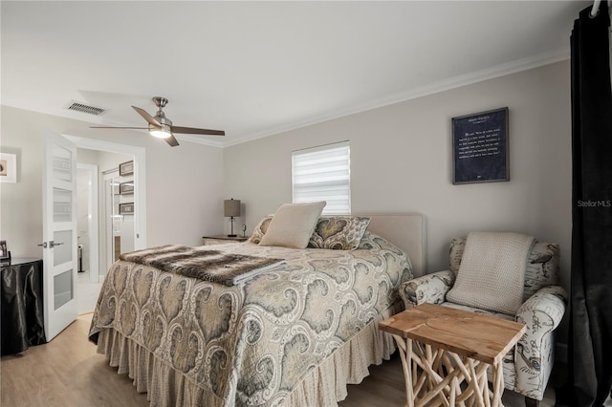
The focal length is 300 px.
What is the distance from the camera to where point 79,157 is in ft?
17.4

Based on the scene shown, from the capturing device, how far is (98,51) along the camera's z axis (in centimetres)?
218

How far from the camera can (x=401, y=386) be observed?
2.05 metres

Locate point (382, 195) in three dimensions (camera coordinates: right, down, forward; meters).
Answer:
(0.85, -0.09, 3.31)

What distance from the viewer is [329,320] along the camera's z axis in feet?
5.88

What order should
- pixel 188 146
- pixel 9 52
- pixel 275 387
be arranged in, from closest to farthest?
pixel 275 387 < pixel 9 52 < pixel 188 146

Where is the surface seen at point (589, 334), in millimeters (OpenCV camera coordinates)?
(1631, 757, 1730)

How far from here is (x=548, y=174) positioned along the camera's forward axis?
2379 millimetres

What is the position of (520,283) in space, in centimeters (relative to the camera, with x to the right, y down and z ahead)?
(151, 56, 211)

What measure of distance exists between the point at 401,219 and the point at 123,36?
2737mm

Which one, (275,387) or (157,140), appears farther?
(157,140)

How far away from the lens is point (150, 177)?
13.7 ft

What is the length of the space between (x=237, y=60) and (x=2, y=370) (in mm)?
3024

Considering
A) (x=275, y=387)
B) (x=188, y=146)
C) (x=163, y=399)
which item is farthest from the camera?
(x=188, y=146)

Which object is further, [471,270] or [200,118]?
[200,118]

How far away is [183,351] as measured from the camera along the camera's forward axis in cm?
162

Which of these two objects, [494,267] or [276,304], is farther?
[494,267]

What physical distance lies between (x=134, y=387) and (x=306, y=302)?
4.68 ft

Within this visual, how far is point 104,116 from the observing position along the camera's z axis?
361cm

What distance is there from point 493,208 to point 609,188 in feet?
3.00

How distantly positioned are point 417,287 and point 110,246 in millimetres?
5456

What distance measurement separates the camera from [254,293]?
1476mm

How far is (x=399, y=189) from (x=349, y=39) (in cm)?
162
